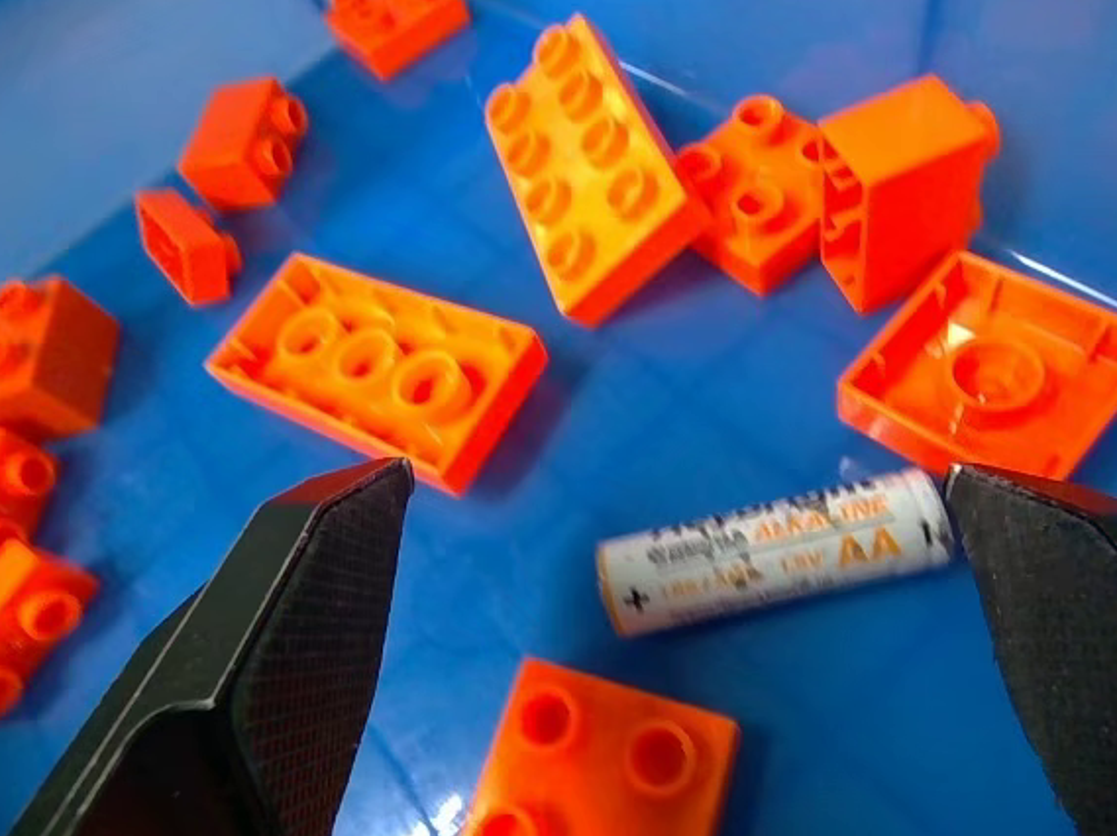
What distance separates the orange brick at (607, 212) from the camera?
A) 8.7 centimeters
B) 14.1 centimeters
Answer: B)
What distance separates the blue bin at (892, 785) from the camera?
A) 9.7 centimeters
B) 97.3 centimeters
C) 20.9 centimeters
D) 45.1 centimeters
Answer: A)
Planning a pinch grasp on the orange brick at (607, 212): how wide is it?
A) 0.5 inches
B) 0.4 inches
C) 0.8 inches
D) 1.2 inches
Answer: D)
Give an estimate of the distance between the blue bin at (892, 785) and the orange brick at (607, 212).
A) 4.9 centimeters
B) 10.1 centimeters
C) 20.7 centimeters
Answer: B)
